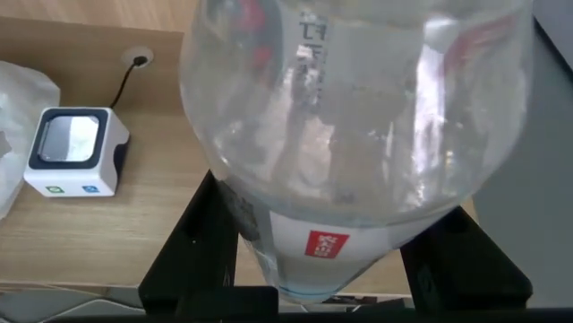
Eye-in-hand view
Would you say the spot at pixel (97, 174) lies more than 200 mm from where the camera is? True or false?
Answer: True
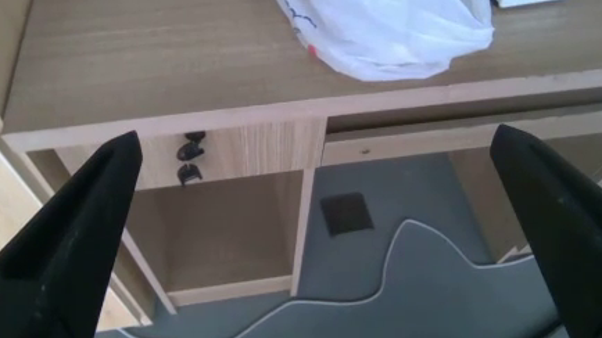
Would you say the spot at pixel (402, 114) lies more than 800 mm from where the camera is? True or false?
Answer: False
